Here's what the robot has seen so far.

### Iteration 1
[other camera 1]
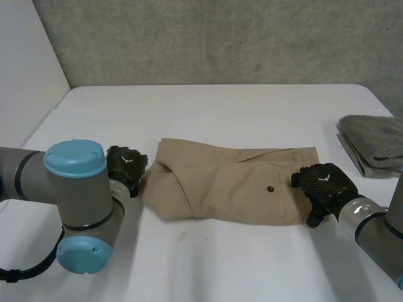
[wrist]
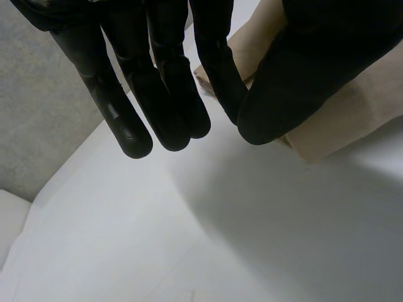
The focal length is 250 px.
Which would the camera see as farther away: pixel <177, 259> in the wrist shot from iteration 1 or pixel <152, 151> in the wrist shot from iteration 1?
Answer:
pixel <152, 151> in the wrist shot from iteration 1

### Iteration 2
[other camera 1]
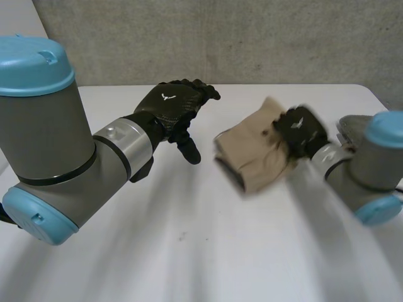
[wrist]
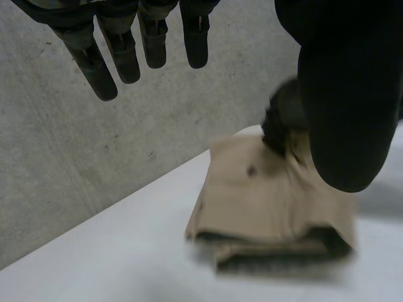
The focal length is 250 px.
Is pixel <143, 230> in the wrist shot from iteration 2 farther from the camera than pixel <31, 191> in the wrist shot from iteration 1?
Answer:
no
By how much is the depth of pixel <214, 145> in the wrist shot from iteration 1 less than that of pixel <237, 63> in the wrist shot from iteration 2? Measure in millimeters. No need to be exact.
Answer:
717 millimeters
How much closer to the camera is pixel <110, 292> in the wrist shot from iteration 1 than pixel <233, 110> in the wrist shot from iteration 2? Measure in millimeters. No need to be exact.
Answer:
754 millimeters
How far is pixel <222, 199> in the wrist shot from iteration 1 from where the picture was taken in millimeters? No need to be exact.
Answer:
186 millimeters
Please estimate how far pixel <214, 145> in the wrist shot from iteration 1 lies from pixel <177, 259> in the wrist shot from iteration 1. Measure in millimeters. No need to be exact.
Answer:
105 millimeters
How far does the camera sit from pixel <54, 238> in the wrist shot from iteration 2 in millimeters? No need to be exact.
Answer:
594 millimeters
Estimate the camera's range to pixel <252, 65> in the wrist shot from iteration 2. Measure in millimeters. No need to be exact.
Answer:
1000 millimeters
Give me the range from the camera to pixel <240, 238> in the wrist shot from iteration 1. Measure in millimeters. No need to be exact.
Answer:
158 millimeters
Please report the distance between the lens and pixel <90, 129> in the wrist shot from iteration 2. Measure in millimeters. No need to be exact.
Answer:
633 millimeters
